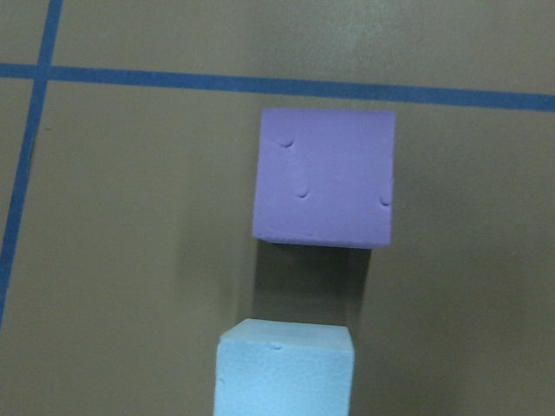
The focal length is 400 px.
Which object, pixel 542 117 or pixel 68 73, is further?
pixel 68 73

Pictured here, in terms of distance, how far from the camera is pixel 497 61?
0.239 meters

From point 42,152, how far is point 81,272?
85 mm

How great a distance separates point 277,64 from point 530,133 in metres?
0.156

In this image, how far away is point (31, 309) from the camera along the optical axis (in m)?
0.252

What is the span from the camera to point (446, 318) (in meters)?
0.225

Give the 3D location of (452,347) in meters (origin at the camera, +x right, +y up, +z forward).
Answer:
(0.097, -0.079, 0.223)

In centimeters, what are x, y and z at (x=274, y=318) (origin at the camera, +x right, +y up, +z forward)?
(-0.2, -6.6, 23.5)

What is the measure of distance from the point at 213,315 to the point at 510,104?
0.215 meters

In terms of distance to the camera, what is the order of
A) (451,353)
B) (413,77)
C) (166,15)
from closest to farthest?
(451,353)
(413,77)
(166,15)

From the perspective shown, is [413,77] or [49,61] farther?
[49,61]

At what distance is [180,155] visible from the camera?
0.831 feet

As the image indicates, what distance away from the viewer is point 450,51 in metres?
0.242

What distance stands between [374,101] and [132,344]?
209 mm

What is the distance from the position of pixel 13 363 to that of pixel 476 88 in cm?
33.0

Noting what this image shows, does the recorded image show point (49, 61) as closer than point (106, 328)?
No

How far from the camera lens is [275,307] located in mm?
236

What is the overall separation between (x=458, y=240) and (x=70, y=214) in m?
0.238

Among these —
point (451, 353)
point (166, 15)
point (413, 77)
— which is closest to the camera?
point (451, 353)

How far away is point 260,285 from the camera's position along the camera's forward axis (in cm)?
23.8

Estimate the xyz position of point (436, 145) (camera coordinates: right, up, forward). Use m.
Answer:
(0.094, 0.036, 0.237)

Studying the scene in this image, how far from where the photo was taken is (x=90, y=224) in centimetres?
25.4

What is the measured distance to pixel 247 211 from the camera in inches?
9.61
